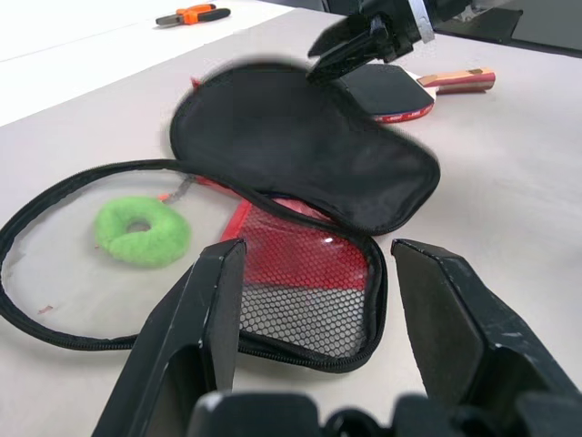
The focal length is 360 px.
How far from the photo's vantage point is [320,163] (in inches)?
12.96

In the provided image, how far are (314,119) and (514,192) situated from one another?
0.637 feet

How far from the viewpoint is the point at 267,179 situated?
30.9 cm

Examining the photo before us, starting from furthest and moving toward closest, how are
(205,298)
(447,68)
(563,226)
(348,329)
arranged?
(447,68)
(563,226)
(348,329)
(205,298)

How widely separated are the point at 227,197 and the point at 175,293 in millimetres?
237

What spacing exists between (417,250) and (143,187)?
27.2 centimetres

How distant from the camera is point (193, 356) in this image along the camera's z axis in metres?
0.061

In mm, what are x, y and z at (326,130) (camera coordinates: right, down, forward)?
(37, -92, 352)

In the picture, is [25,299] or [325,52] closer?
[25,299]

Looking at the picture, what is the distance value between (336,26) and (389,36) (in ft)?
0.186

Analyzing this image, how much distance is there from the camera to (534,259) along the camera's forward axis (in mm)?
258

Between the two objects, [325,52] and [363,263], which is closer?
[363,263]

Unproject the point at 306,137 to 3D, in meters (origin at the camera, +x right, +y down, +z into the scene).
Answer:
(0.017, -0.085, 0.351)

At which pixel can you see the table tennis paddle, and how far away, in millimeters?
(400, 89), 451 millimeters

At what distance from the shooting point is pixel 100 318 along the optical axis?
0.725 feet

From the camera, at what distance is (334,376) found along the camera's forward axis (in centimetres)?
19.6

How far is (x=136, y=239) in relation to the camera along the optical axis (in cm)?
25.7

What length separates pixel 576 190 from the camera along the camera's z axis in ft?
1.029
